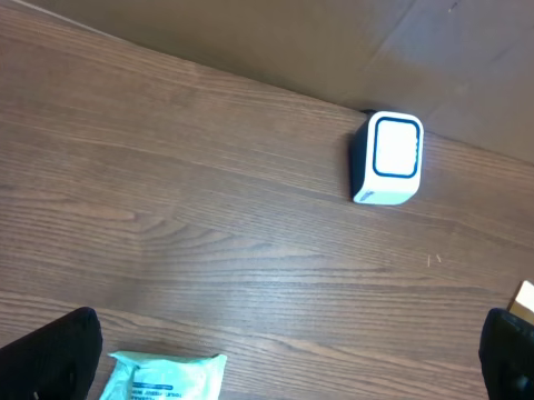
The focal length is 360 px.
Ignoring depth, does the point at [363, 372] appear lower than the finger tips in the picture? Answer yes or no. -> Yes.
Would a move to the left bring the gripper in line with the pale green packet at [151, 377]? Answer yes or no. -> Yes.
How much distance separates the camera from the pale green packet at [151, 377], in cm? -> 40.3
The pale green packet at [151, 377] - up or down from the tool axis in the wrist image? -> down
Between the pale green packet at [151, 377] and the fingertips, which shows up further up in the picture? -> The fingertips.
